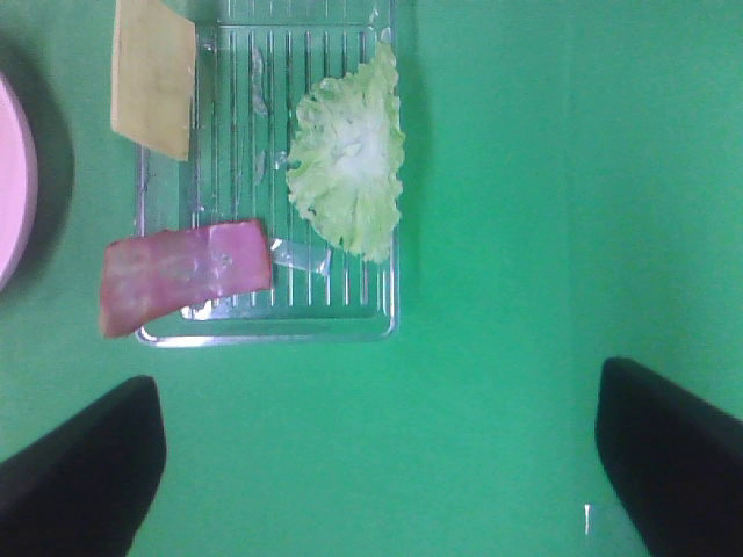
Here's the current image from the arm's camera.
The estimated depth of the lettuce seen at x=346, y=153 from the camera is 13.5 inches.
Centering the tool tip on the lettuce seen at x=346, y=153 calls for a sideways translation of 0.4 inches left.
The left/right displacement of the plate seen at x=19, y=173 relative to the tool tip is 7.5 inches left.
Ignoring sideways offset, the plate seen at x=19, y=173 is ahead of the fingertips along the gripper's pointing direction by 8.7 inches.
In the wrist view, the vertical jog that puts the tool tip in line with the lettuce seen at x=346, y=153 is 0.3 inches up.
